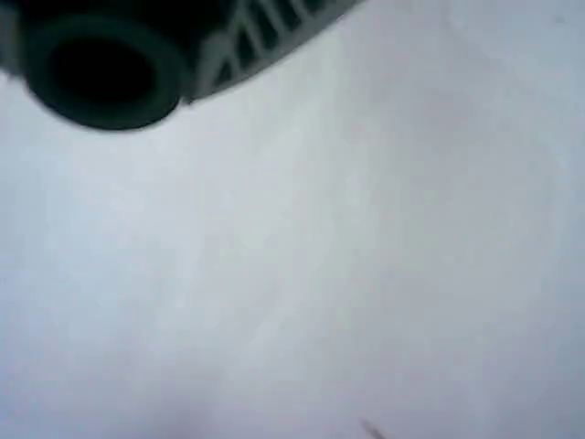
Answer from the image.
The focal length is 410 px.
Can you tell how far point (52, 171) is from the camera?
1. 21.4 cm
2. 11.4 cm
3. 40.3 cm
1
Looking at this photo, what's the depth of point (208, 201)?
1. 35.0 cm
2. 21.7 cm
2
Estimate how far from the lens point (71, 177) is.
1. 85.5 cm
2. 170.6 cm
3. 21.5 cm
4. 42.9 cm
3
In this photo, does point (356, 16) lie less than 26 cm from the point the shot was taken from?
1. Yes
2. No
1
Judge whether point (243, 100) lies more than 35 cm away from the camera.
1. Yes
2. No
2
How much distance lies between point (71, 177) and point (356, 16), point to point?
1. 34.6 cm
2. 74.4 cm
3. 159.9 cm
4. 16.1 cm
4
